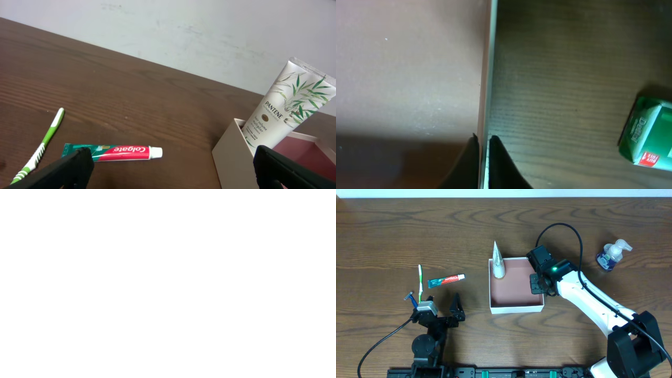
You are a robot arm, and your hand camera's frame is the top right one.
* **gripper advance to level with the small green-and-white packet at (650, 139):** 4.9 cm
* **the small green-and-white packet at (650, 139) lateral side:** right
